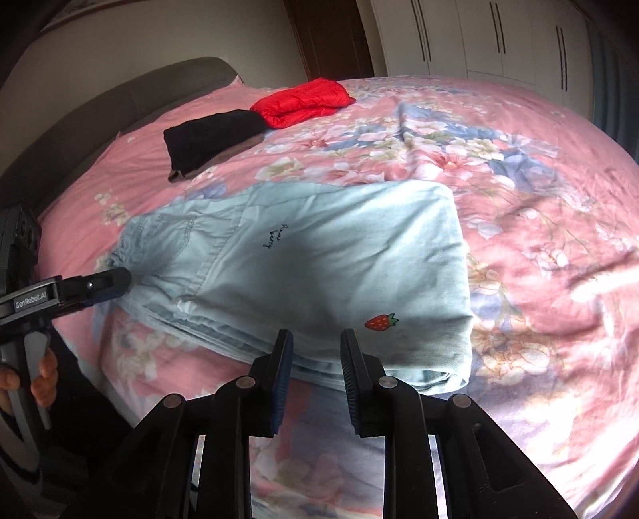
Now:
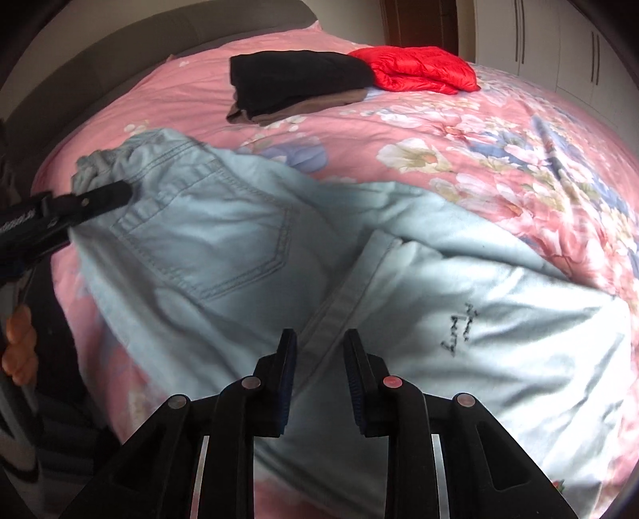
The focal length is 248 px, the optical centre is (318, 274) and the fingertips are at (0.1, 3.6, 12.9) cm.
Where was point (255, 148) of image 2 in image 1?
[186, 195]
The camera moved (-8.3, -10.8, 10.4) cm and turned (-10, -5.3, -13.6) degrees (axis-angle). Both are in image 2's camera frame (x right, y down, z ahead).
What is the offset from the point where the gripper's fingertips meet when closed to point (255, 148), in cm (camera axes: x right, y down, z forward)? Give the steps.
Same point in image 1: (186, 195)
Lens distortion: too large to triangulate
Depth by eye: about 28.5 cm
Right of the camera: about -8.2 cm
Down from the camera: about -16.4 cm
Offset = (right, down, depth) - fingertips = (-8.2, -16.4, 28.5) - (0.1, 3.6, 12.9) = (-8.3, -20.0, 15.6) cm
If I closed now, would that point be between the fingertips? no
